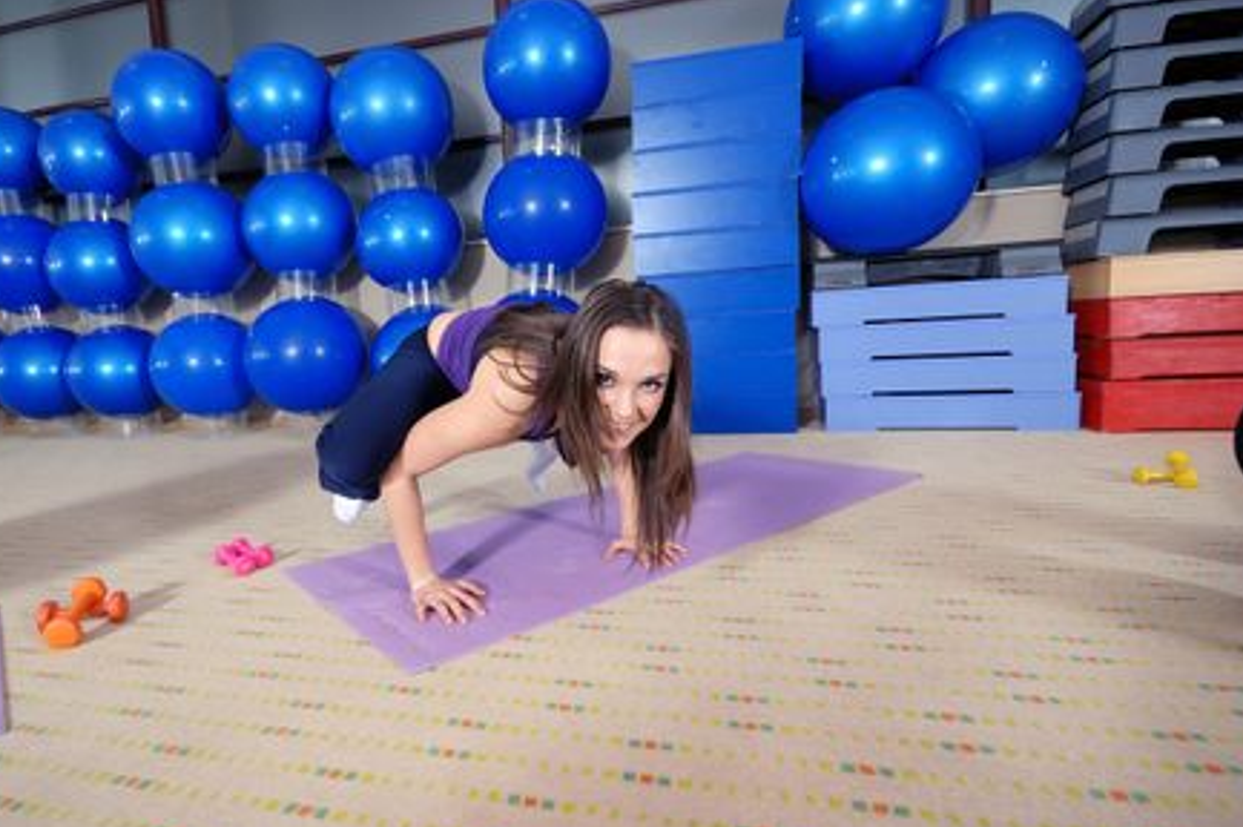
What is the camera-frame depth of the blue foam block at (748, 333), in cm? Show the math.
Edges: (689, 334), (797, 330)
Physical span across the line of sight ~ 33.0 cm
Apparent span = sqrt((797 - 689)**2 + (334 - 330)**2) = 108 px
Focal length ~ 740 px
Distance from the camera = focal length * physical span / apparent span = 740 * 33.0 / 108 = 226.1 cm
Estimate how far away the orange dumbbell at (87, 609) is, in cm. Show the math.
Edges: (39, 636), (127, 592)
Physical span across the line of sight ~ 14.1 cm
Apparent span = sqrt((127 - 39)**2 + (636 - 592)**2) = 98 px
Distance from the camera = focal length * physical span / apparent span = 740 * 14.1 / 98 = 106.5 cm
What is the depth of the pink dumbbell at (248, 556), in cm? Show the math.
Edges: (214, 556), (275, 556)
Physical span across the line of sight ~ 10.6 cm
Apparent span = 275 - 214 = 61 px
Distance from the camera = focal length * physical span / apparent span = 740 * 10.6 / 61 = 128.6 cm
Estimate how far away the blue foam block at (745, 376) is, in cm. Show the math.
Edges: (693, 374), (798, 369)
Physical span across the line of sight ~ 32.3 cm
Apparent span = sqrt((798 - 693)**2 + (374 - 369)**2) = 105 px
Distance from the camera = focal length * physical span / apparent span = 740 * 32.3 / 105 = 227.6 cm
